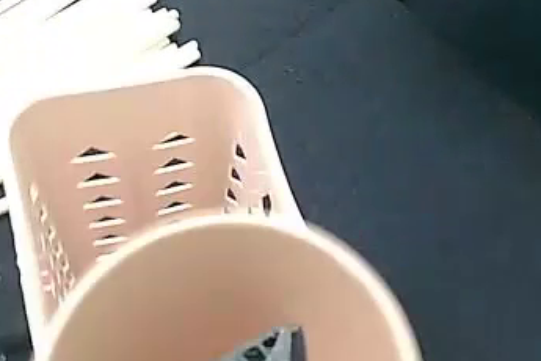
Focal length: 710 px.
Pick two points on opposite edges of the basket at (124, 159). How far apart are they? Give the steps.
Actual span ≈ 7.9 cm
Opposite edges: (13, 230), (274, 143)
Span in the image = sqrt((274 - 13)^2 + (230 - 143)^2) = 275 px
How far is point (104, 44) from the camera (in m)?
0.40
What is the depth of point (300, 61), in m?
0.42
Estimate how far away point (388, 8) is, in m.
0.45
